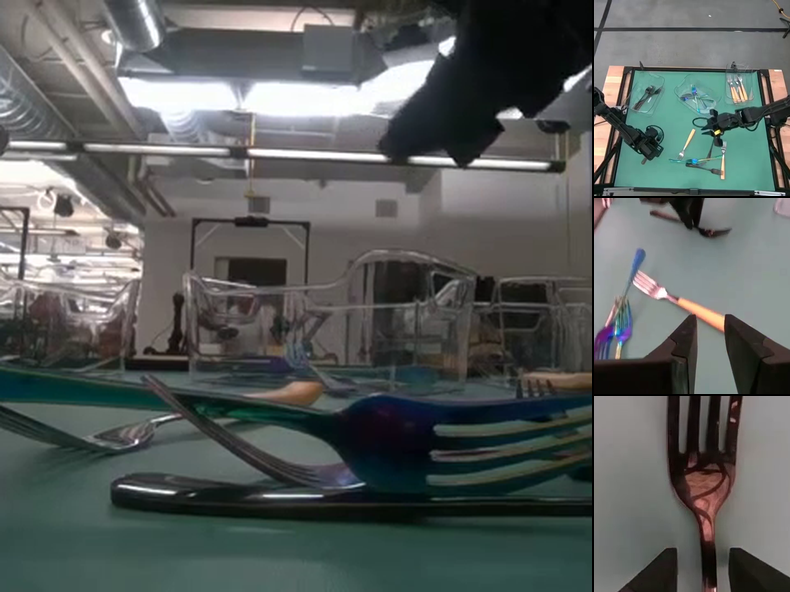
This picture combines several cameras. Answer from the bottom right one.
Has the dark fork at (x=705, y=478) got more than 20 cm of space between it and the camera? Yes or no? No.
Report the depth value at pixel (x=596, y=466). Around 9.9 cm.
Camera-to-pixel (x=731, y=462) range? Around 10.6 cm.
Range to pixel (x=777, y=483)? Around 10.8 cm.
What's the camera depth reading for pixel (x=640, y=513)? Around 10.4 cm.
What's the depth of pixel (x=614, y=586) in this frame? Around 10.5 cm.
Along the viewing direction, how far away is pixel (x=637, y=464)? Around 10.2 cm.
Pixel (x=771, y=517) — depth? Around 10.9 cm.
